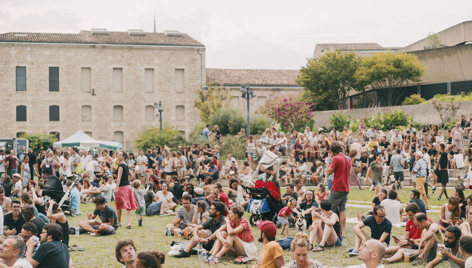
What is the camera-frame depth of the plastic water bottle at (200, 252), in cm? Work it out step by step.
Edge pixels: (199, 242), (200, 260)
Real span across the line of sight ≈ 34.9 cm
Span in the image = sqrt((200 - 199)^2 + (260 - 242)^2) = 18 px
Focal length ≈ 450 px
Depth = focal length * real span / span in the image = 450 * 34.9 / 18 = 872.5 cm
